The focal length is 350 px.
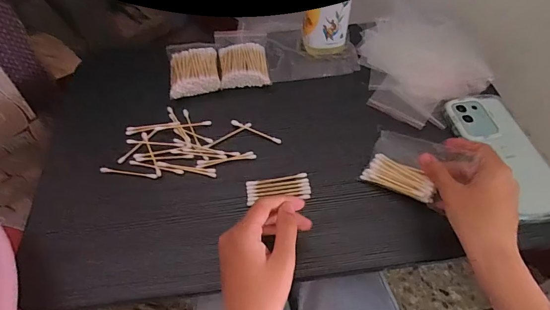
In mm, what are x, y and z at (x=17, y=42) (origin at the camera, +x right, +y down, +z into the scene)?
(-378, -165, 516)

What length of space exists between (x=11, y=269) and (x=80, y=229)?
0.103 meters

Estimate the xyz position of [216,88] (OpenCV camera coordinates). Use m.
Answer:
(-0.080, -0.091, 0.482)

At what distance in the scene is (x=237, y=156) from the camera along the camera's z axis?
1.383 feet

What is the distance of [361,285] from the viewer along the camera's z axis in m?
0.358

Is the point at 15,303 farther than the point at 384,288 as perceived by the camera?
No

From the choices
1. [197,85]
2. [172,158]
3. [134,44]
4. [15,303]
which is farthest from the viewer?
[134,44]

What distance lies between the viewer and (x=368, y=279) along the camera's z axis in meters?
0.367

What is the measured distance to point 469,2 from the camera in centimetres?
58.8

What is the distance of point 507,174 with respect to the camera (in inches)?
12.55

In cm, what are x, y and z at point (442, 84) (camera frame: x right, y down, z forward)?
(22.0, -9.2, 46.2)

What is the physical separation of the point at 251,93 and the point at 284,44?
105 millimetres

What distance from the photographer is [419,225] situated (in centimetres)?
36.6

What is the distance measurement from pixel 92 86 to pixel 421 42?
0.900m

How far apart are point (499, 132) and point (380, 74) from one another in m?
0.161

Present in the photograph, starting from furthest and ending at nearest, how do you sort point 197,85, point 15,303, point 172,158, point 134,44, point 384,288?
point 134,44 > point 197,85 > point 172,158 > point 384,288 > point 15,303

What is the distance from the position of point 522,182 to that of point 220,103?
373mm

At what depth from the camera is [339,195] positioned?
0.389 meters

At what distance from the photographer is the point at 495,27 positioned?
58.5 cm

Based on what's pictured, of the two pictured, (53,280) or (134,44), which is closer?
(53,280)

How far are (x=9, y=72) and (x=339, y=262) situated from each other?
1.749 ft

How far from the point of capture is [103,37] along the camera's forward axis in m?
1.128

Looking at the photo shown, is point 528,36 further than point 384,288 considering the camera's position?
Yes
